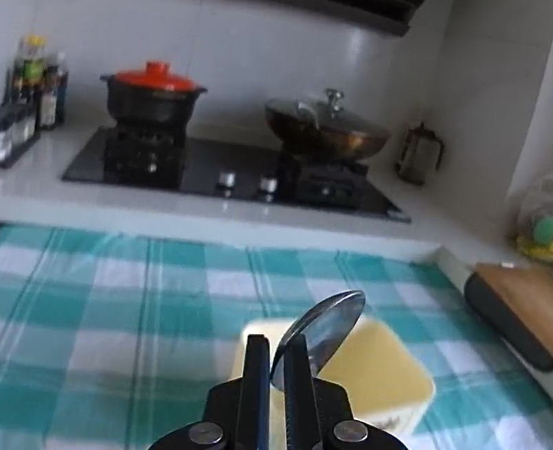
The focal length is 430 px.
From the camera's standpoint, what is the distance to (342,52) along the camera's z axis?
47.93 inches

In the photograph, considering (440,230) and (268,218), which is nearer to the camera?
(268,218)

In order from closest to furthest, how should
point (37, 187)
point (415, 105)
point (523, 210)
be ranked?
point (37, 187) < point (523, 210) < point (415, 105)

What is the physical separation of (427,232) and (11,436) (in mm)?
858

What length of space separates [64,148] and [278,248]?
558mm

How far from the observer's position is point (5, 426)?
32.3 cm

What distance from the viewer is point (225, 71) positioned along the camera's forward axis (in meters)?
1.18

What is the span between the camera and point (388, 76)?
1.27 meters

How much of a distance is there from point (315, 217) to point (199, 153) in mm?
390

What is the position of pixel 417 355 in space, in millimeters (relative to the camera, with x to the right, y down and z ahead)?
(208, 191, 589)

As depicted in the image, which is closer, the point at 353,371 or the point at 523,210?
the point at 353,371

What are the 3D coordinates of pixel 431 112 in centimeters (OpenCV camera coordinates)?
(50.5, -36.6, 129.9)

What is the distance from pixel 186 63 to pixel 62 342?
0.91 m

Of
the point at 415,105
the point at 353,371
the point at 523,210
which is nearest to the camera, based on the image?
the point at 353,371

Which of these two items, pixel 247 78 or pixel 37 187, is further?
pixel 247 78

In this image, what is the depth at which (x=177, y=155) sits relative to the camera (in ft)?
3.03

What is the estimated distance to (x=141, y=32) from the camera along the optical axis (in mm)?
1073

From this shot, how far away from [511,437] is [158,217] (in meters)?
0.64

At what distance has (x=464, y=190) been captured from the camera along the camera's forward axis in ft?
3.69

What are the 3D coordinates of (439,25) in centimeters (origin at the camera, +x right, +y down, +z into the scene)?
(53.5, -65.8, 123.1)

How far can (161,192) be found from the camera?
0.79 meters

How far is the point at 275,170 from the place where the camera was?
3.500ft

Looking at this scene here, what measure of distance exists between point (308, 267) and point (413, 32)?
92.1cm
